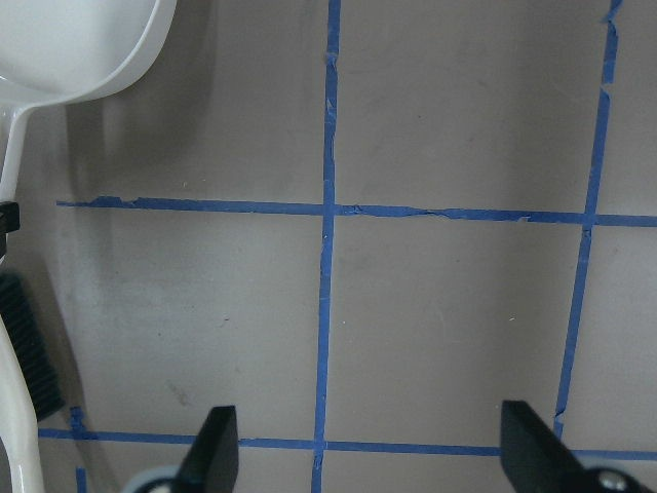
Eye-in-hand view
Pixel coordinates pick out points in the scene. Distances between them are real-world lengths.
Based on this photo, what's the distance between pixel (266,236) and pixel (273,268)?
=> 1.2 in
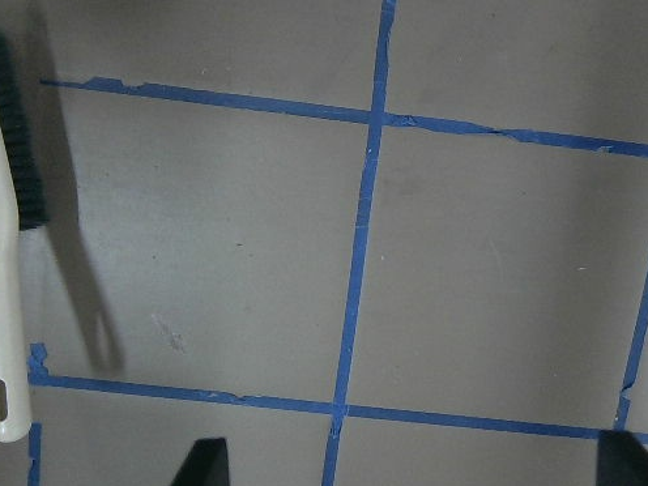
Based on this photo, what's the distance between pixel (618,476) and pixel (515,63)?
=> 14.7 in
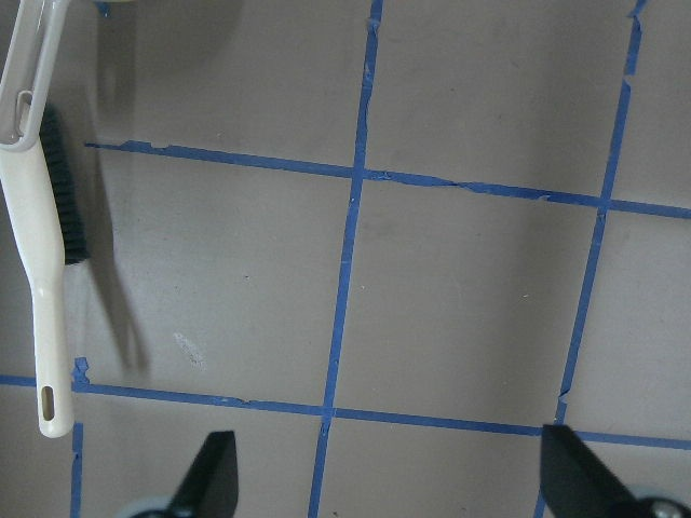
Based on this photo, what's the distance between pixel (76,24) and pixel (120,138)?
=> 4.1 in
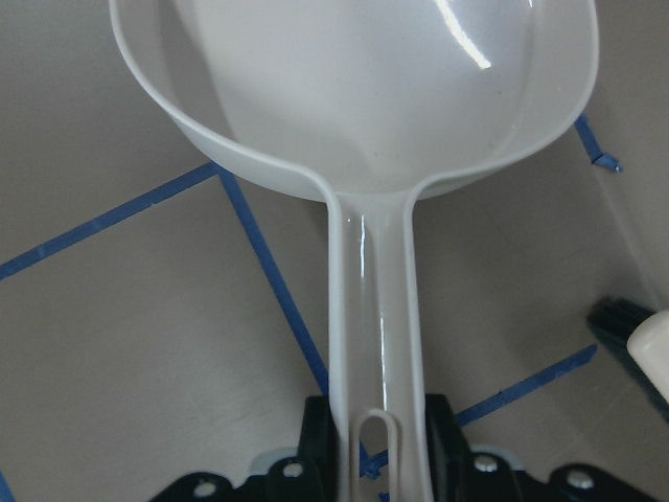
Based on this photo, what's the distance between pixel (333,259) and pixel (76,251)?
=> 10.3 in
